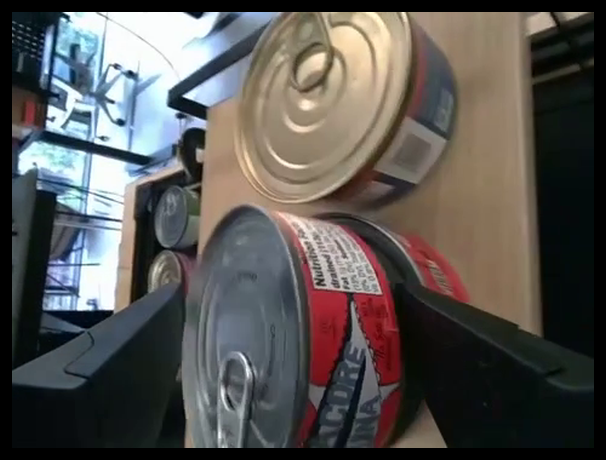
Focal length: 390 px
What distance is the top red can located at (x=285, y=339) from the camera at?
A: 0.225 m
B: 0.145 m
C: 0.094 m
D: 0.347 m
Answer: C
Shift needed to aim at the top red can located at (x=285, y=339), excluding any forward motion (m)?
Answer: left: 0.004 m; down: 0.002 m
